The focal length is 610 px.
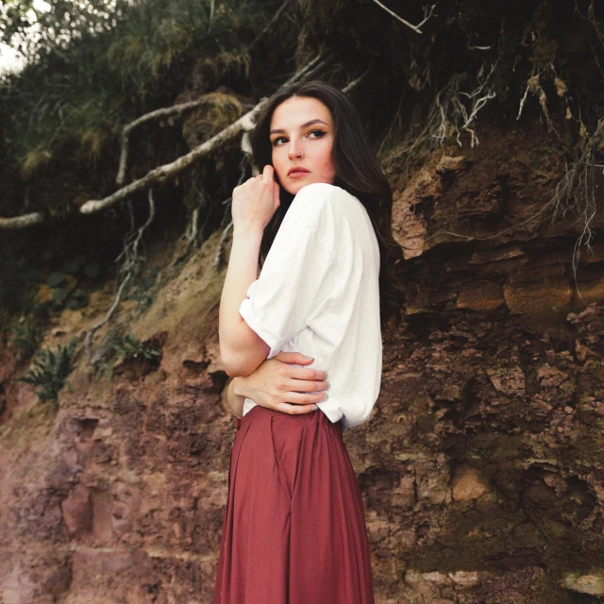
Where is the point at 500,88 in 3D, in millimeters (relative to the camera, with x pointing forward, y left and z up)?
(3631, -1181, 1271)

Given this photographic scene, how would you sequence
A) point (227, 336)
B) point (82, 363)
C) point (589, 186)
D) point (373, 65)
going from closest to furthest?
point (227, 336), point (589, 186), point (373, 65), point (82, 363)

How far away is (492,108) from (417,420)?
201 cm

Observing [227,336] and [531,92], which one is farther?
[531,92]

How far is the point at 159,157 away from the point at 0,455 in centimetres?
308

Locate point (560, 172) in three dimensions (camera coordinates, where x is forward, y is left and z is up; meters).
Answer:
(3.55, -1.50, 0.76)

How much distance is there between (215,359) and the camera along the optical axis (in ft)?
14.5

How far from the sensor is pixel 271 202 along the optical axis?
221 centimetres

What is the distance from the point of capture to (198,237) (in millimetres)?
5754

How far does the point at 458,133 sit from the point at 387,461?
2081 mm

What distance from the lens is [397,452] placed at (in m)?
3.88

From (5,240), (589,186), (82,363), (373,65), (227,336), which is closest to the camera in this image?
(227,336)

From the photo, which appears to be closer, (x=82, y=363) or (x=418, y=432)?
(x=418, y=432)

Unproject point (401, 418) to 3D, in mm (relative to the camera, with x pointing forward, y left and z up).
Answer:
(3904, -637, -745)

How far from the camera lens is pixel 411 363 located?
155 inches

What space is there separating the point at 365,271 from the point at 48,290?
5.20 m

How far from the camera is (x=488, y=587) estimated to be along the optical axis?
3.57 m

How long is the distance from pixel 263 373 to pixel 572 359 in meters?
2.29

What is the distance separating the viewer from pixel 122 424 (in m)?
4.79

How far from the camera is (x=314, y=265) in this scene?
1.92 metres

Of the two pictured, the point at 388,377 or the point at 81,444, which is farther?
the point at 81,444

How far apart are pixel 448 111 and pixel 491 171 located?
0.62m

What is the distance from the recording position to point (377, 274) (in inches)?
87.8
